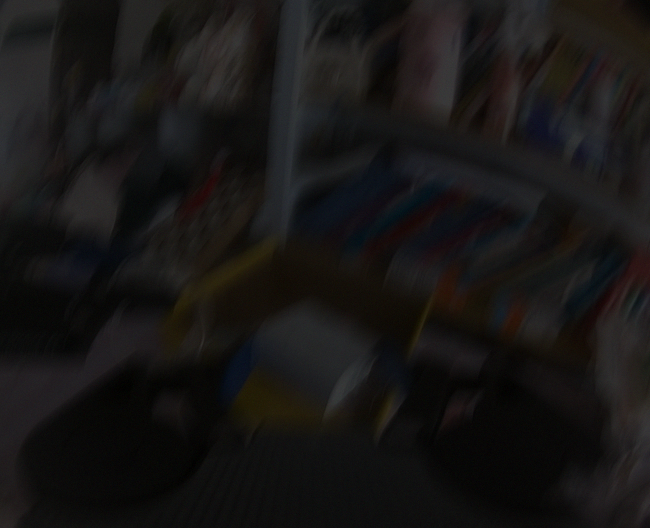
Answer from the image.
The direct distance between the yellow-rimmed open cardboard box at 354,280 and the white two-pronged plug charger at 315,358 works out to 283mm.
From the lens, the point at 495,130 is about 334mm away.
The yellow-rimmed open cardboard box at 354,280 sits 400mm from the camera.
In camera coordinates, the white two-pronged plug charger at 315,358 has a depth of 123mm.
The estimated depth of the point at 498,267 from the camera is 464mm.
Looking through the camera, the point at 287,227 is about 536mm away.
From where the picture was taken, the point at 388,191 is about 505mm away.
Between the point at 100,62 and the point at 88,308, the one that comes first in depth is the point at 88,308.
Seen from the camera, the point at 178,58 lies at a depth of 391mm.
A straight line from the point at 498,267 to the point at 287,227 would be 385mm long.
